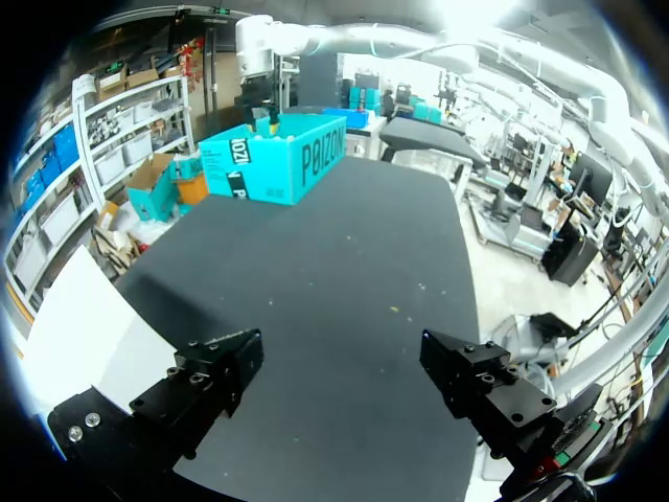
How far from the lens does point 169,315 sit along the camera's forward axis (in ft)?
0.861

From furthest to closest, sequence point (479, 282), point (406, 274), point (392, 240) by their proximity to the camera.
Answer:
point (479, 282)
point (392, 240)
point (406, 274)

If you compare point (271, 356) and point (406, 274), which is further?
point (406, 274)

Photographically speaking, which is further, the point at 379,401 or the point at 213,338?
the point at 213,338

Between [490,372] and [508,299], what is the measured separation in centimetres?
164.8

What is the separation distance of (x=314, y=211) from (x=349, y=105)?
171.6cm

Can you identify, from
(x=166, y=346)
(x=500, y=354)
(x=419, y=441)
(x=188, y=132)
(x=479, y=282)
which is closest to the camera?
(x=500, y=354)

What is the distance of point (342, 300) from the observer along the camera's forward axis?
1.042 ft

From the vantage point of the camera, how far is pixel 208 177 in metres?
0.486

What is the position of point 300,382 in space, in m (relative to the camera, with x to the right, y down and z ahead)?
(-0.052, 0.145, 0.228)

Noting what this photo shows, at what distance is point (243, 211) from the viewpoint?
0.469m

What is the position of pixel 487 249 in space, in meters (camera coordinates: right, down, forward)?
(1.240, -0.085, 1.626)

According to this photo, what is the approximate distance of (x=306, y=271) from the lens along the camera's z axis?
353 mm

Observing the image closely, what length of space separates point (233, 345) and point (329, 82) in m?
1.889

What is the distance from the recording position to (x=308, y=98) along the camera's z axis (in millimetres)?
1429

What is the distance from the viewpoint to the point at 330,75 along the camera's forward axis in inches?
50.63

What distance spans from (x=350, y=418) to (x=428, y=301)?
0.678 feet

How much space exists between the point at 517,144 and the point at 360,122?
10.018 feet

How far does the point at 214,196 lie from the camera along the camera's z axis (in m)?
0.522

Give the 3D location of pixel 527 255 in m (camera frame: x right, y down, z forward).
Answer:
(1.768, -0.034, 1.595)

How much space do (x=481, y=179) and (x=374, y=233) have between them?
3.143 m

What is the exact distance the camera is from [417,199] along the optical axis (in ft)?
1.842

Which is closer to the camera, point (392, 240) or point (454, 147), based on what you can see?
point (392, 240)
